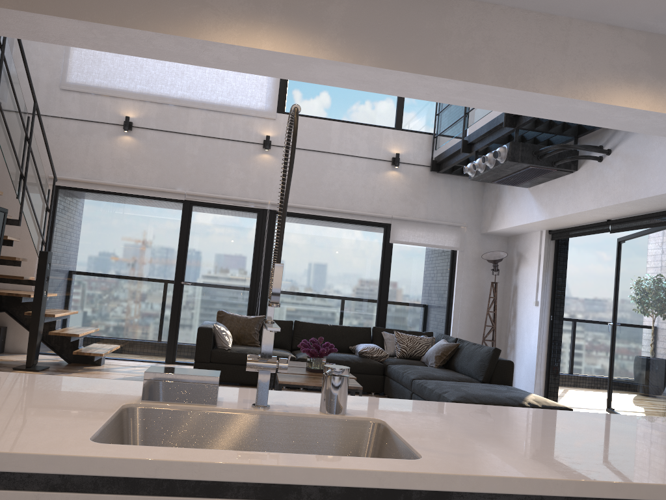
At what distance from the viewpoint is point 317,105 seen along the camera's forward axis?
299 inches

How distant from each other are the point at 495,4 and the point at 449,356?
3.95 metres

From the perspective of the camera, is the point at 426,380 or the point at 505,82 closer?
the point at 505,82

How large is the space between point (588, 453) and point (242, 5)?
8.20 feet

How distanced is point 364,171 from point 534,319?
283 cm

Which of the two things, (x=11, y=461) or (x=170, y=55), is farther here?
(x=170, y=55)

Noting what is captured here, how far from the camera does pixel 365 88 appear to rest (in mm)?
3280

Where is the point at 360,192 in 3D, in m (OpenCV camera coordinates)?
(0.36, -0.87, 7.57)

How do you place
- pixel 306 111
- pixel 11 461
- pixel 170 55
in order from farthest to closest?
pixel 306 111 → pixel 170 55 → pixel 11 461

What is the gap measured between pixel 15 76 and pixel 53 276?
2.77 m

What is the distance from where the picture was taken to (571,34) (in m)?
3.14

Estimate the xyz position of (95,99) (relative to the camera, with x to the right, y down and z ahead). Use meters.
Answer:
(-2.92, -1.96, 7.09)

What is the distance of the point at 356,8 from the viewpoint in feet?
9.71

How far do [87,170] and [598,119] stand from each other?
19.1 feet

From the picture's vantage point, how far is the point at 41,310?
5.85 meters

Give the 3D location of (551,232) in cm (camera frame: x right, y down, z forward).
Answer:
(258, -31, 683)

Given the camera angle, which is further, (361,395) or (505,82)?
(361,395)

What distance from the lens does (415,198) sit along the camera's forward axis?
768cm

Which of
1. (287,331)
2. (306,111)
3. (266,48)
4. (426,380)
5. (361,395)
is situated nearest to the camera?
(266,48)

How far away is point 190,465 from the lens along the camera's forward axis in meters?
1.08

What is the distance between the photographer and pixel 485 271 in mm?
7792

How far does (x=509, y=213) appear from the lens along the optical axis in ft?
22.9

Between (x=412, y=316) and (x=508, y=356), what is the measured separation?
4.36 feet
